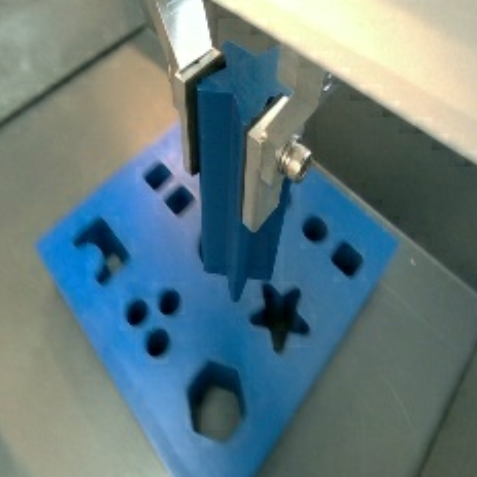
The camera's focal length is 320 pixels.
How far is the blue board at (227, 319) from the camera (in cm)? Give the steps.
Actual size ≈ 24.0 cm
Endpoints: (68, 214), (316, 379)
Size in the image = √((316 − 68)² + (379 − 214)²) = 298 px
Depth = focal length × actual size / size in the image = 320 × 24.0 / 298 = 25.8 cm
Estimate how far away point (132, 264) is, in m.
0.275
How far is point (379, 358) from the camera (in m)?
0.285
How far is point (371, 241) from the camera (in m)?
0.279
